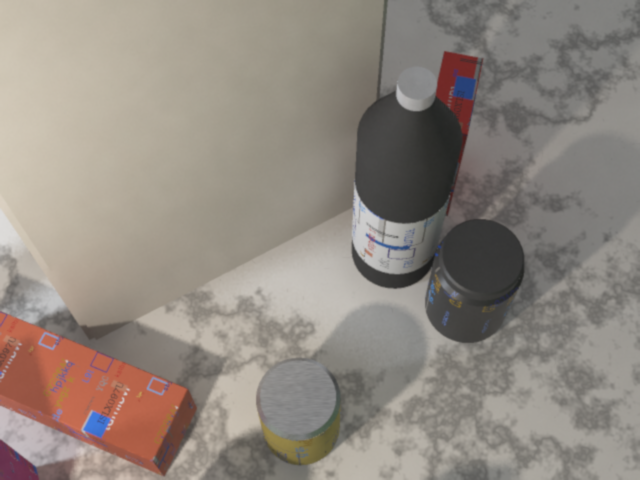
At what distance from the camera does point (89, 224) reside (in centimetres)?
80.5

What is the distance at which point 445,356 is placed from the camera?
0.988 m

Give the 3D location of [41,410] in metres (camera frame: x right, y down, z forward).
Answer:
(-0.252, 0.154, 0.897)

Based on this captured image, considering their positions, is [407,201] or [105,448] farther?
[105,448]

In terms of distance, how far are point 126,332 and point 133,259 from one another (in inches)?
5.23

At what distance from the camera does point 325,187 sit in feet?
3.218

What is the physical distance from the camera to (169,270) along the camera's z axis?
0.953 metres

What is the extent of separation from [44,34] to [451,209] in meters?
0.560

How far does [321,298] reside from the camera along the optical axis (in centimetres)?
101.5

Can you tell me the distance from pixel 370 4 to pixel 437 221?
23.3 cm

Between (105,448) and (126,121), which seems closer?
(126,121)

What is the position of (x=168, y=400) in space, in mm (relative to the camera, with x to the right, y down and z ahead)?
(-138, 146, 900)

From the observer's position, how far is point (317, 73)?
79.5 cm

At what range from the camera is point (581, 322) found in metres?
1.002

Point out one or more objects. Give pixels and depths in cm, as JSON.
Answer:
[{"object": "jar", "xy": [474, 280], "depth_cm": 88.3}]

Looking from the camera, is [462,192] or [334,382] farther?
[462,192]

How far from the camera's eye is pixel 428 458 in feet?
3.102

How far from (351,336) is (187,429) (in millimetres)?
186
